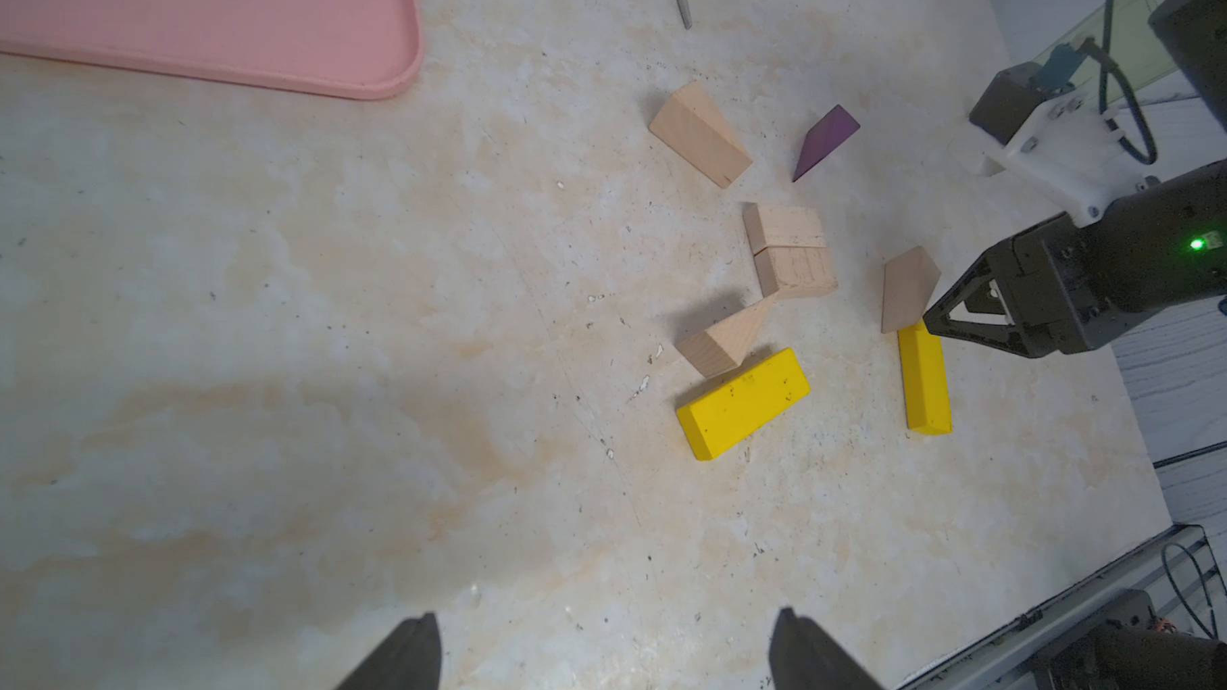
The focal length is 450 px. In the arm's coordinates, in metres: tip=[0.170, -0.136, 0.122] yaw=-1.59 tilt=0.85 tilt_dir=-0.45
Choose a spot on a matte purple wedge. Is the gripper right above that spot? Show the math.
Matte purple wedge: pixel (824, 141)
Spot straight below the gripper: (472, 562)
Offset right in the picture ≈ 0.228 m
Offset up in the picture ≈ 0.258 m
Picture right, in the arm's axes = (cos(yaw), sin(yaw)) = (cos(-1.59), sin(-1.59)) = (-0.019, -1.000)
Picture up, in the arm's axes = (-sin(yaw), cos(yaw)) = (1.000, -0.019)
Move = offset right · picture right + offset up · picture up = 0.228 · (-0.019, -1.000) + 0.258 · (1.000, -0.019) = (0.254, -0.233) m
Goal = tip + move = (0.170, -0.136) + (0.254, -0.233) = (0.424, -0.369) m
Length of the move = √(0.254² + (-0.233)²) = 0.345 m
Lined up (within 0.02 m)? 0.345 ≥ 0.02, so no
